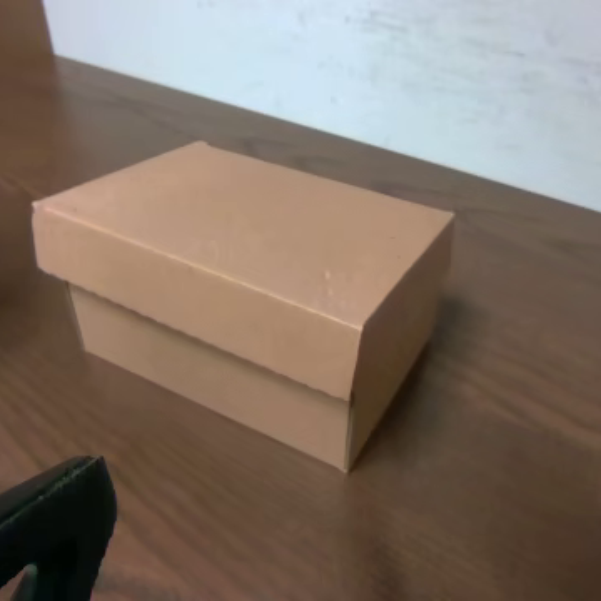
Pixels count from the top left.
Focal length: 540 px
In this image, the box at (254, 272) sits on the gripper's left.
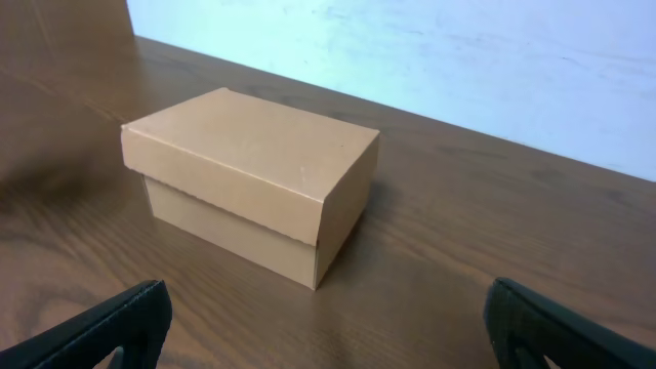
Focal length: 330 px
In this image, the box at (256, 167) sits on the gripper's left.
